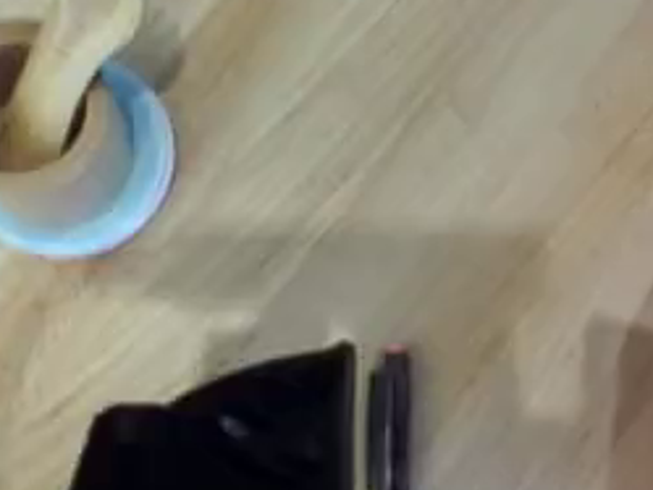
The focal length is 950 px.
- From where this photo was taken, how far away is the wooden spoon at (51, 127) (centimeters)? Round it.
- 31 centimeters
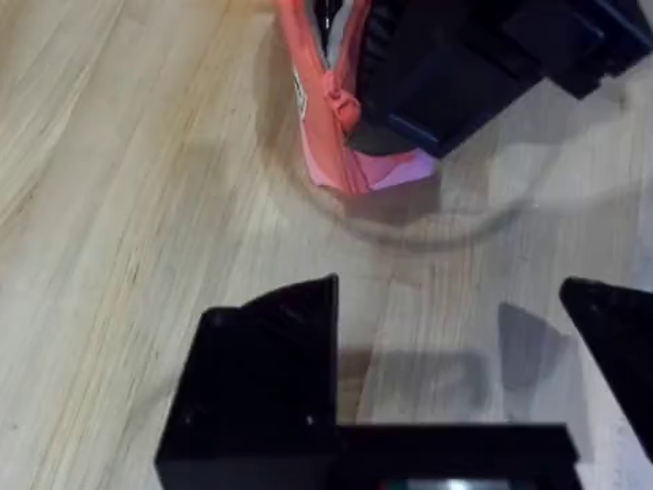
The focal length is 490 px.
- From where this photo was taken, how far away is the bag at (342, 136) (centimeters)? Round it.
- 25 centimeters
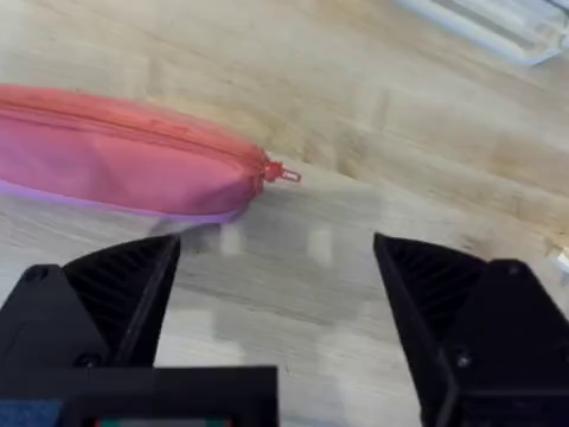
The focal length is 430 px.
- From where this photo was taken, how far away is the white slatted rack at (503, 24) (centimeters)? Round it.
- 42 centimeters
